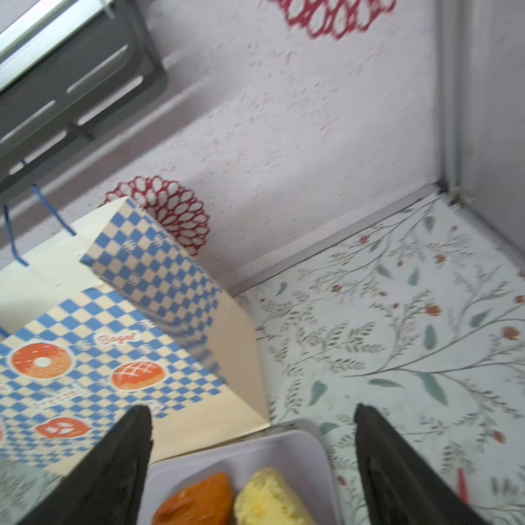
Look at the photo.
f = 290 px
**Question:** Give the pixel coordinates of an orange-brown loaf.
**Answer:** column 195, row 500

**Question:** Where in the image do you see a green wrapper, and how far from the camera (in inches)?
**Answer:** Not found.

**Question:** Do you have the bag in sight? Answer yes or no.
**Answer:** Yes.

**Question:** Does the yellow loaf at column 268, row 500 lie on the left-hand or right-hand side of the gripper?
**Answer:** Right.

